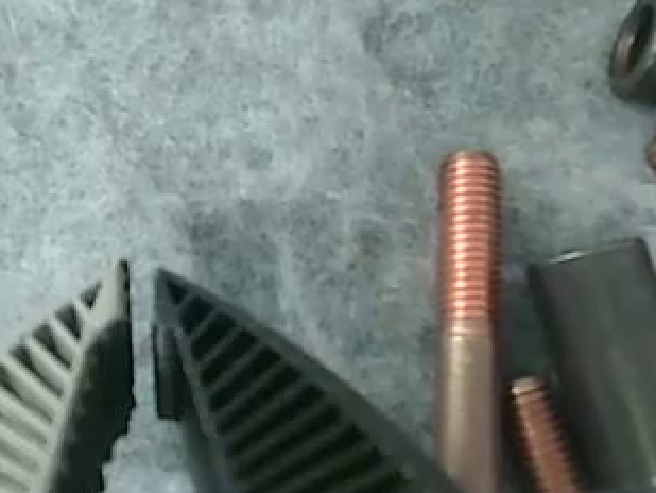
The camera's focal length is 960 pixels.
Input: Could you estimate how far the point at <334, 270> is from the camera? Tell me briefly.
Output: About 15 centimeters from the camera.
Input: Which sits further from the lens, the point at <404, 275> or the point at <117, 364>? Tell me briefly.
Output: Probably the point at <404, 275>.
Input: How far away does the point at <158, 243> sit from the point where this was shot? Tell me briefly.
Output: Roughly 15 centimeters.
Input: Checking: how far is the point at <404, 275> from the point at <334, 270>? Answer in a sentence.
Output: They're about 1 centimeter apart.
